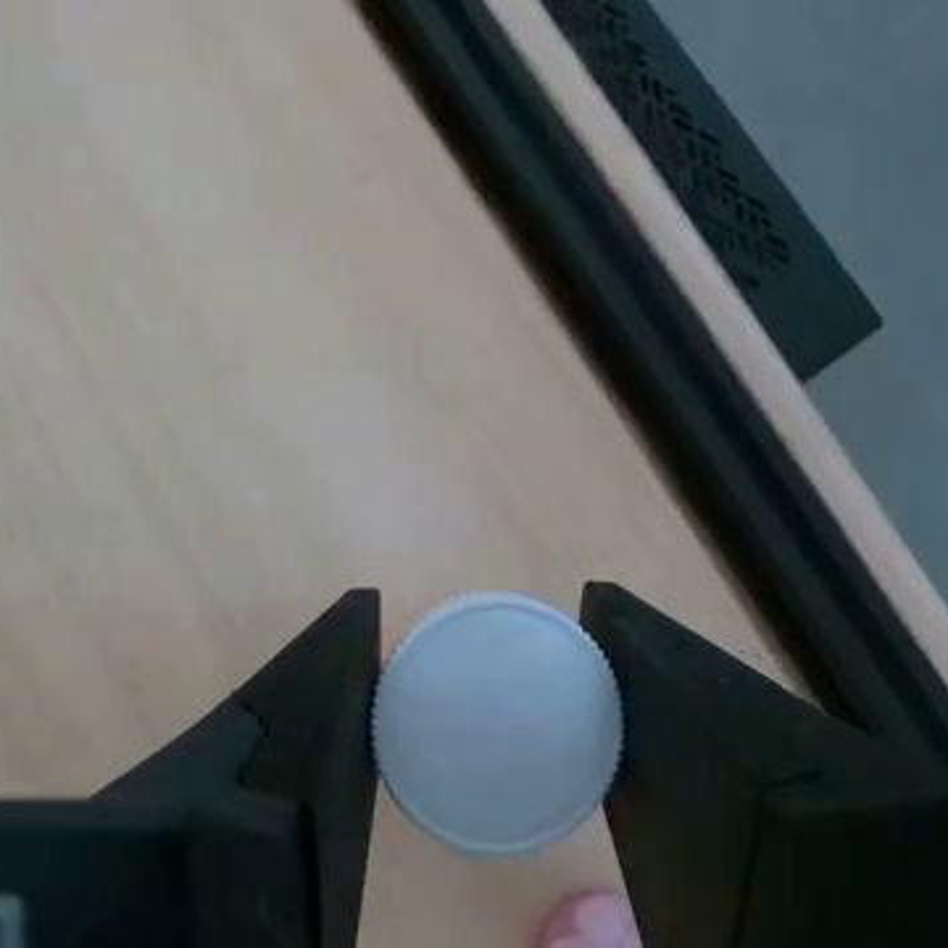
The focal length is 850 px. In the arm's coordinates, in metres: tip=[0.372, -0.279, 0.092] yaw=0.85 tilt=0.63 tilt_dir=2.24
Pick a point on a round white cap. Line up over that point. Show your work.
Round white cap: at (496, 720)
Spot straight below the gripper: (469, 623)
Error right in the picture ≈ -0.001 m
Error up in the picture ≈ -0.012 m
Picture right, in the arm's axes = (cos(yaw), sin(yaw)) = (cos(0.85), sin(0.85)) = (0.660, 0.751)
Picture up, in the arm's axes = (-sin(yaw), cos(yaw)) = (-0.751, 0.660)
Move = error right * picture right + error up * picture up = -0.001 * (0.660, 0.751) + (-0.012) * (-0.751, 0.660) = (0.008, -0.009) m
Goal = tip + move = (0.372, -0.279) + (0.008, -0.009) = (0.380, -0.288) m
Length of the move = sqrt(0.008^2 + (-0.009)^2) = 0.012 m
Already lined up (within 0.02 m)? 0.012 < 0.02, so yes
